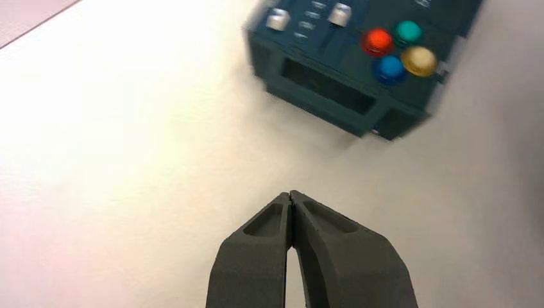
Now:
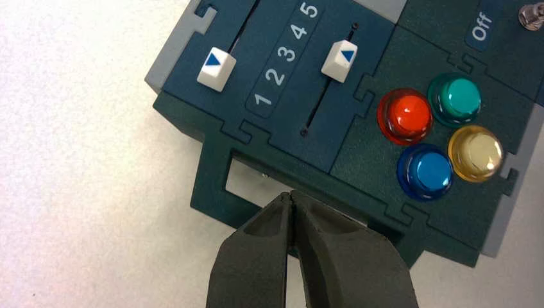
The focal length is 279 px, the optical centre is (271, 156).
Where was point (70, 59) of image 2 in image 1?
[193, 40]
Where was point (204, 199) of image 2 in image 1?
[271, 79]
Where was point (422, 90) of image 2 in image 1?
[388, 29]
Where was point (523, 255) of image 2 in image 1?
[490, 161]
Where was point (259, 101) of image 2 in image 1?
[299, 36]
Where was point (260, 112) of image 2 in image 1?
[299, 40]
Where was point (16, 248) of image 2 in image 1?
[160, 137]
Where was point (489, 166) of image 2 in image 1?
[428, 66]
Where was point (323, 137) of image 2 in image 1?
[331, 52]
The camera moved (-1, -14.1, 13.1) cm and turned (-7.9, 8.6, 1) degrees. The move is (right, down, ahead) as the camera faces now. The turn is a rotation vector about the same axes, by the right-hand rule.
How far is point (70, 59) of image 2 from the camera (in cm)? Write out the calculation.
In image 1: (193, 40)
Lens distortion: small
With the camera's turn undone = (193, 40) rotated by (7.9, -8.6, -1) degrees = (135, -15)
Parallax in y = -15 - 59 = -74 px
Pixels from centre = -15 - 156 = -171 px
Depth = (focal length × move down - pixels from centre × move ahead) / parallax = (279 × (-14.1) - (-171) × 13.1) / (-74) = (-3933.9 - (-2240.1)) / (-74) = -1693.8 / (-74) = 22.9 cm
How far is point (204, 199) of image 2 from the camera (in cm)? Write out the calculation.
In image 1: (271, 79)
Lens distortion: small
With the camera's turn undone = (271, 79) rotated by (7.9, -8.6, -1) degrees = (226, 35)
Parallax in y = 35 - 199 = -164 px
Pixels from centre = 35 - 156 = -121 px
Depth = (focal length × move down - pixels from centre × move ahead) / parallax = (279 × (-14.1) - (-121) × 13.1) / (-164) = (-3933.9 - (-1585.1)) / (-164) = -2348.8 / (-164) = 14.3 cm
